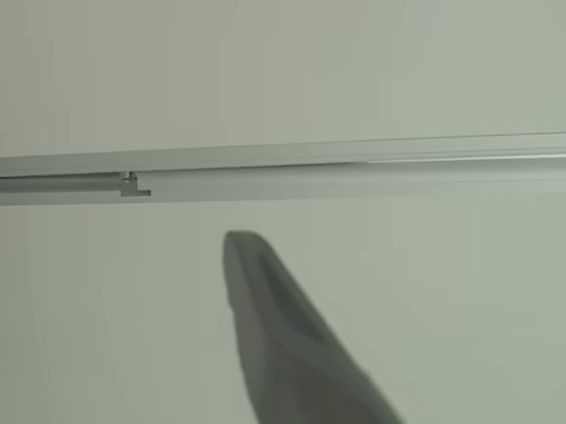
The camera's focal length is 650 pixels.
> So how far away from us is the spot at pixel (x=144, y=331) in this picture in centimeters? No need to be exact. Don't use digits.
Eighty-five centimetres
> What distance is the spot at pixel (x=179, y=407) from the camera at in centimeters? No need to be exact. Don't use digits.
Ninety-five centimetres
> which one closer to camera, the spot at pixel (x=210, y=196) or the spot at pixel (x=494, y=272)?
The spot at pixel (x=210, y=196)
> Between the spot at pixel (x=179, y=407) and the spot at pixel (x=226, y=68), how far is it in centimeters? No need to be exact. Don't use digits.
Fifty-two centimetres
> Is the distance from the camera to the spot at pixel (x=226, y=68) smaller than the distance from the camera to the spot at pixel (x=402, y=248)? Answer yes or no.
Yes
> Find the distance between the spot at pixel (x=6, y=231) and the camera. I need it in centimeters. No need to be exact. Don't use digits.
Seventy-three centimetres
